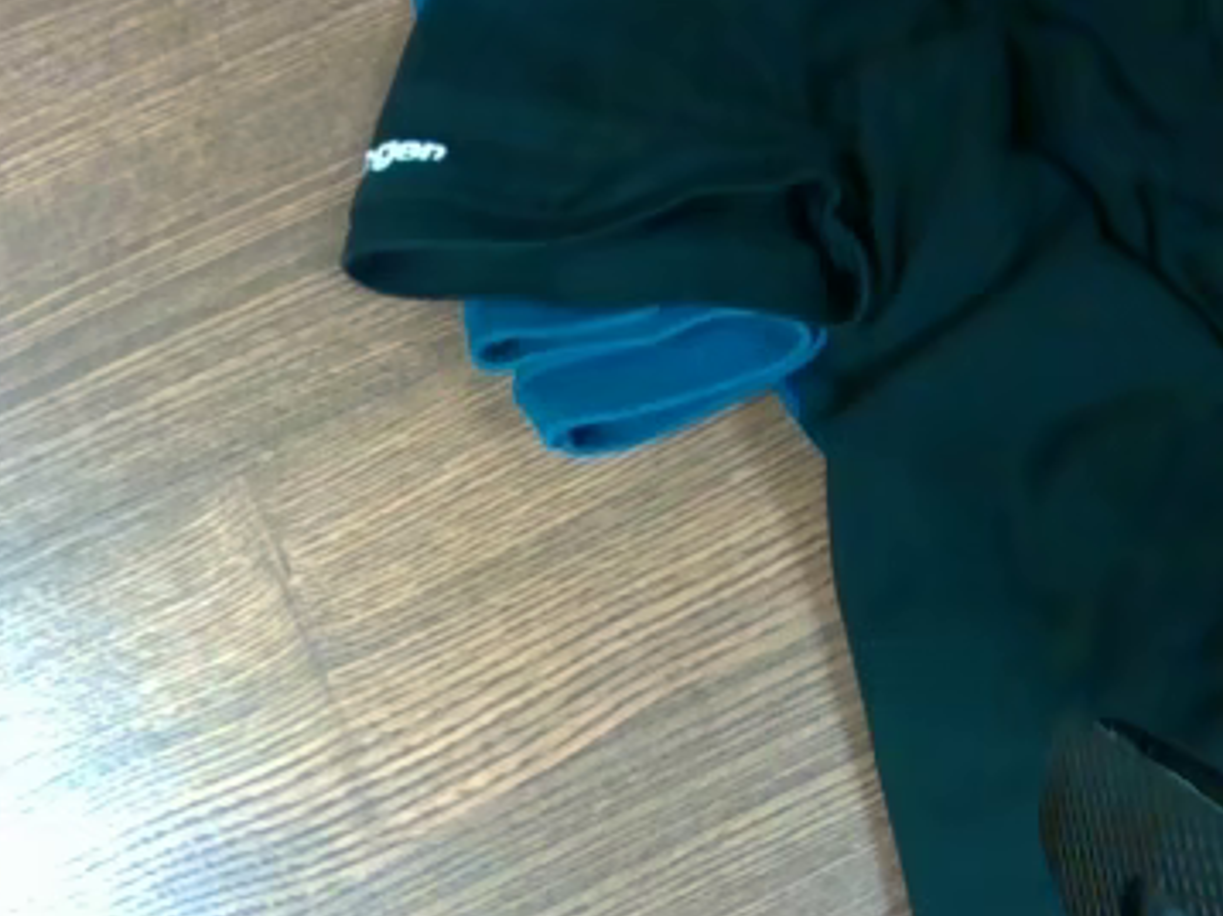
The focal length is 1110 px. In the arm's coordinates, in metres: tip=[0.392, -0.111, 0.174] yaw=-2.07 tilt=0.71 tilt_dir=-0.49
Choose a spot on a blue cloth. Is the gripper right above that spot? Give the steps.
Blue cloth: at (633, 374)
Where the gripper would land: (547, 712)
Offset right in the picture ≈ 0.020 m
Offset up in the picture ≈ 0.079 m
Picture right, in the arm's axes = (cos(yaw), sin(yaw)) = (cos(-2.07), sin(-2.07)) = (-0.479, -0.878)
Picture up, in the arm's axes = (-sin(yaw), cos(yaw)) = (0.878, -0.479)
Move = offset right · picture right + offset up · picture up = 0.020 · (-0.479, -0.878) + 0.079 · (0.878, -0.479) = (0.060, -0.055) m
New position = tip + move = (0.392, -0.111) + (0.060, -0.055) = (0.452, -0.166) m
Length of the move = √(0.060² + (-0.055)²) = 0.081 m
Lined up (within 0.02 m)? 0.081 ≥ 0.02, so no
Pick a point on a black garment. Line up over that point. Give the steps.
Black garment: at (907, 56)
Where the gripper would land: (547, 712)
Offset right in the picture ≈ 0.091 m
Offset up in the picture ≈ 0.163 m
Picture right, in the arm's axes = (cos(yaw), sin(yaw)) = (cos(-2.07), sin(-2.07)) = (-0.479, -0.878)
Picture up, in the arm's axes = (-sin(yaw), cos(yaw)) = (0.878, -0.479)
Move = offset right · picture right + offset up · picture up = 0.091 · (-0.479, -0.878) + 0.163 · (0.878, -0.479) = (0.100, -0.158) m
New position = tip + move = (0.392, -0.111) + (0.100, -0.158) = (0.492, -0.269) m
Length of the move = √(0.100² + (-0.158)²) = 0.187 m
Lined up to begin with (within 0.02 m)? 0.187 ≥ 0.02, so no
